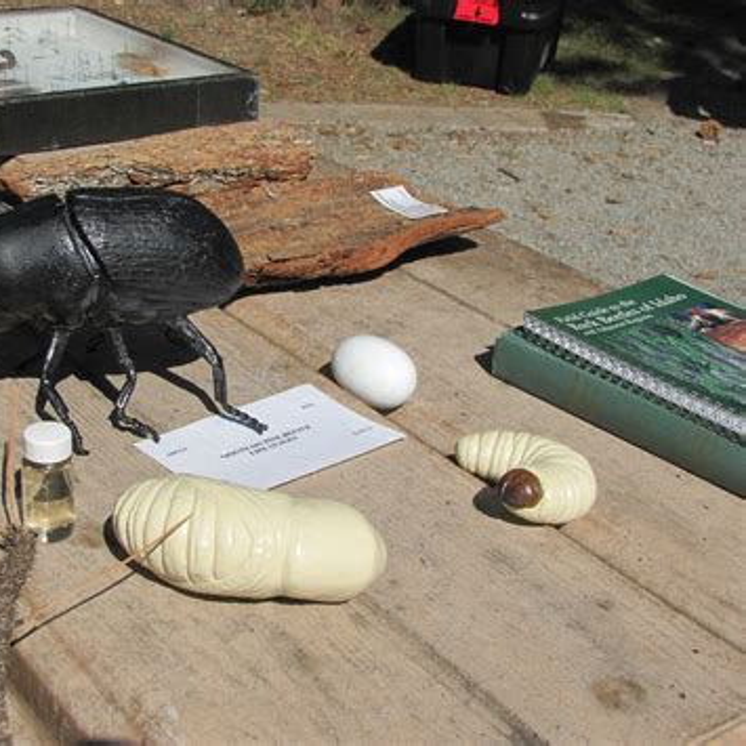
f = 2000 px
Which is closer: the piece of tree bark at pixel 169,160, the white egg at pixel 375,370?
The white egg is nearer.
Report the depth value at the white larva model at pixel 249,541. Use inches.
Roughly 38.7 in from the viewpoint.
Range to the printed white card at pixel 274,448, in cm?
115.1 cm.
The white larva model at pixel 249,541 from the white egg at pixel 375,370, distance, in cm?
I'd say 24.2 cm.
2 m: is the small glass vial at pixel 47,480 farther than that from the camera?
no
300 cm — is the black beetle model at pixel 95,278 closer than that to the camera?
yes
